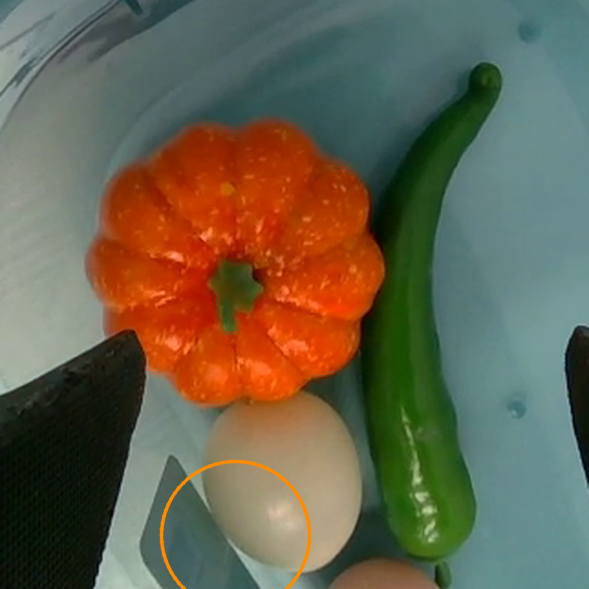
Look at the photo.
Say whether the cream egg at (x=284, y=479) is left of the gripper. yes
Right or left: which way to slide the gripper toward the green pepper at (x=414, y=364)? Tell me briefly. Right!
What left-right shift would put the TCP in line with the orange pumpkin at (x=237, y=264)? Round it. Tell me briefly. Just about 0.03 meters to the left.
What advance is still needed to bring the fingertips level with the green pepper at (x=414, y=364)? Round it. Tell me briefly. 0.03 meters.
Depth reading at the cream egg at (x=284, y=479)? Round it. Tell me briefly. Estimated at 0.20 meters.
